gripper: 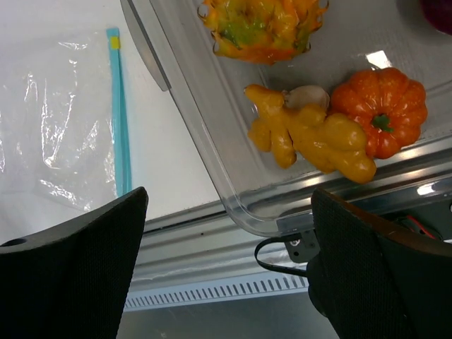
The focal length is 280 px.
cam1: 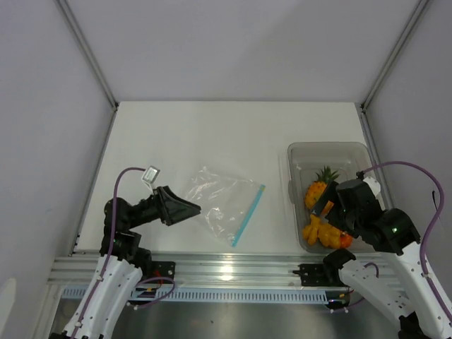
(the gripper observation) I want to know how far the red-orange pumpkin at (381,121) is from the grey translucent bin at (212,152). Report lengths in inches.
5.9 inches.
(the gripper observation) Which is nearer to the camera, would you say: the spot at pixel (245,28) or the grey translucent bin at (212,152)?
The spot at pixel (245,28).
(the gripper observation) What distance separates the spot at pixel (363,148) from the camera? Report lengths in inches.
8.7 inches.
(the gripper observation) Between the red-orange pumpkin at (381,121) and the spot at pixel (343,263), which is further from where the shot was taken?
The red-orange pumpkin at (381,121).
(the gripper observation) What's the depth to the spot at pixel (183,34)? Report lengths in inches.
12.6 inches.
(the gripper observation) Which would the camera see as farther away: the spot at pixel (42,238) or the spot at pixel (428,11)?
The spot at pixel (428,11).
